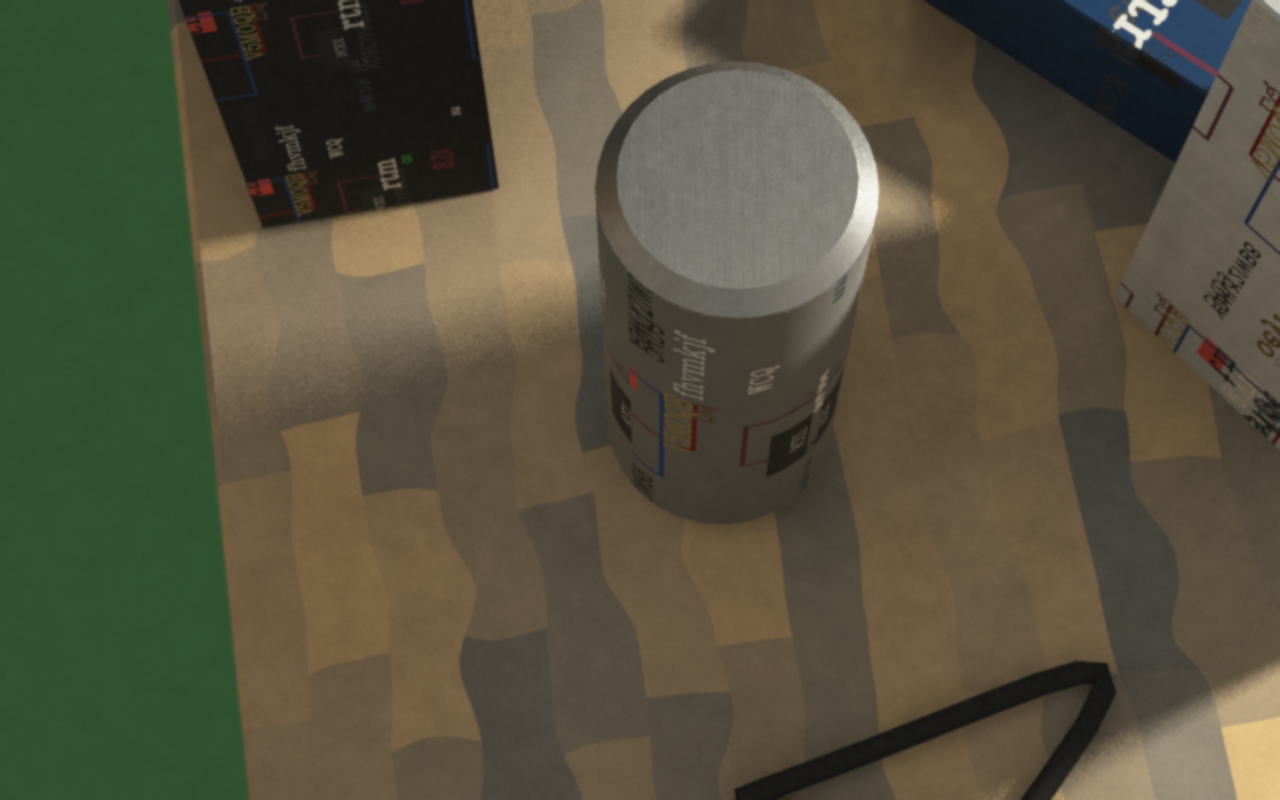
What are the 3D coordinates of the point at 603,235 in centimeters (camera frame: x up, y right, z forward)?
(3.1, -0.7, 44.1)

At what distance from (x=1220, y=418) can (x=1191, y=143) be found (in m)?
0.09

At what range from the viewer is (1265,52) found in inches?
17.74

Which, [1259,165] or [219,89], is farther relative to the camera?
[219,89]

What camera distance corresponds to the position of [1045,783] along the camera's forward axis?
1.734 feet

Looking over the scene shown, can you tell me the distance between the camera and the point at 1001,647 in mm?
545

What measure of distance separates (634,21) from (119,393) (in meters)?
1.02

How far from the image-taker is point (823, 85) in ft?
1.96

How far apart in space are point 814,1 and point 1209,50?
0.10m

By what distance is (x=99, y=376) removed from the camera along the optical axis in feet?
5.13

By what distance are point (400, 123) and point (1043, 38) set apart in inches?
6.31

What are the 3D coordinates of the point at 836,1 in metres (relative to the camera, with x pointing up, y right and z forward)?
(0.102, 0.050, 0.605)

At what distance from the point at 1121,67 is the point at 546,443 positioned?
6.49 inches

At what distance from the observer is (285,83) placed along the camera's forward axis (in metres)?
0.52

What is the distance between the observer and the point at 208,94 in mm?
596

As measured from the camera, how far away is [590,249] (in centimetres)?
58.1

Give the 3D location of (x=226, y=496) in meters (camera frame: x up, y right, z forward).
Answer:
(-0.023, -0.098, 0.559)

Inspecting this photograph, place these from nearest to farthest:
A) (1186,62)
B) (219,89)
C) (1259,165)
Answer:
(1259,165), (219,89), (1186,62)

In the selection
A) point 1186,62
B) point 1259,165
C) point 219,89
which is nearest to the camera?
point 1259,165

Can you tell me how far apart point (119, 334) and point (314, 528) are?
3.464 ft

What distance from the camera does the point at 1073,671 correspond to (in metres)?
0.54

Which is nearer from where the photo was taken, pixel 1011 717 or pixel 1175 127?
pixel 1011 717

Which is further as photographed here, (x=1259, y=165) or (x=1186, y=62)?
(x=1186, y=62)
